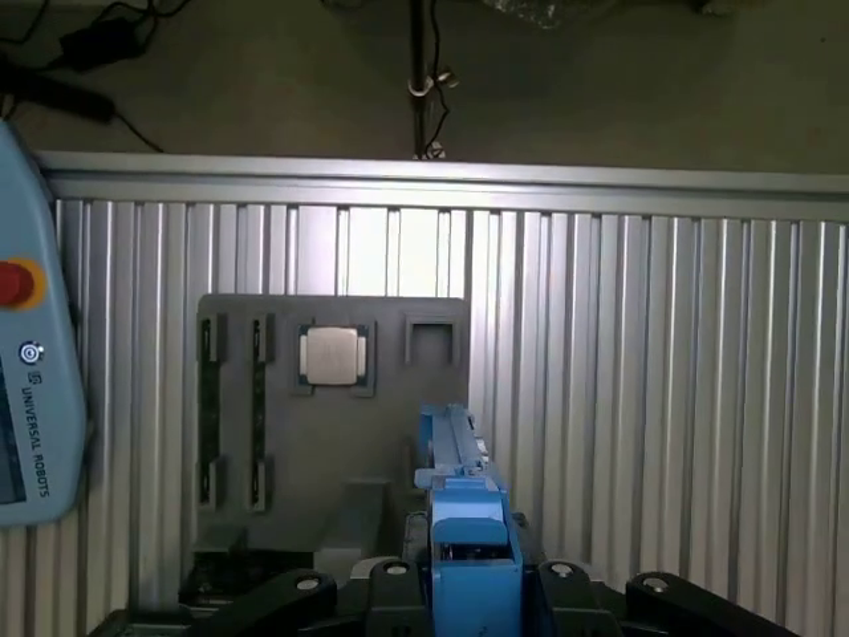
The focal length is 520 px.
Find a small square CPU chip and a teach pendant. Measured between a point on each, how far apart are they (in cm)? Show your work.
Small square CPU chip: pixel (332, 357), depth ≈ 38.6 cm
Teach pendant: pixel (28, 384), depth ≈ 36.6 cm
Difference across the image ≈ 21.4 cm
Depth difference = 38.6 - 36.6 = 2.0 cm
Straight-line distance = √(difference across the image² + depth difference²) = √(21.4² + 2.0²) = 21.5 cm
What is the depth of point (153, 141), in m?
1.24
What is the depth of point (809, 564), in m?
0.41
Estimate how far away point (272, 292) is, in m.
0.40
